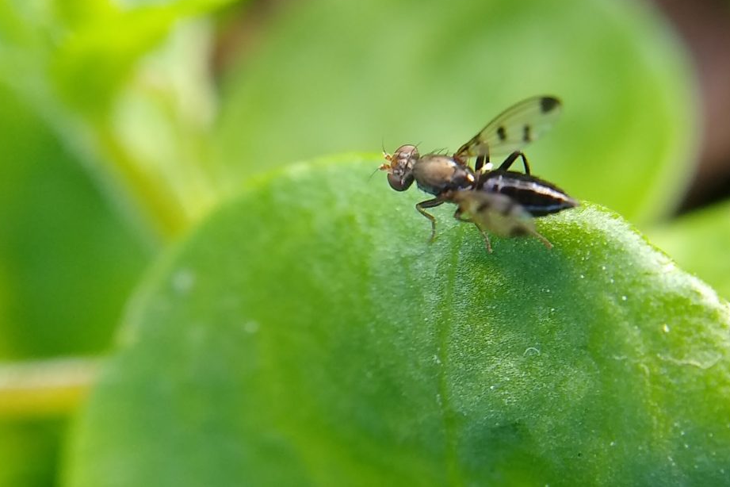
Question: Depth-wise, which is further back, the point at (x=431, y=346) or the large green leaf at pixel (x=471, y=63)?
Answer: large green leaf at pixel (x=471, y=63)

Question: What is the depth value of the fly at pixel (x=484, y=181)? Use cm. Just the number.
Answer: 2.8

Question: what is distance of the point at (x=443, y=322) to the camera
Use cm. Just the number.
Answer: 2.5

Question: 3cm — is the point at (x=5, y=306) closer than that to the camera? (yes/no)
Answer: no

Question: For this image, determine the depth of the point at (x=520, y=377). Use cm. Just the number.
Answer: 2.4

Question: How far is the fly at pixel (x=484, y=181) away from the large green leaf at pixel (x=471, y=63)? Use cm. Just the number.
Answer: 2.0

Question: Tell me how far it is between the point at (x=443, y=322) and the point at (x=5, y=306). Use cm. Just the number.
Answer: 1.9

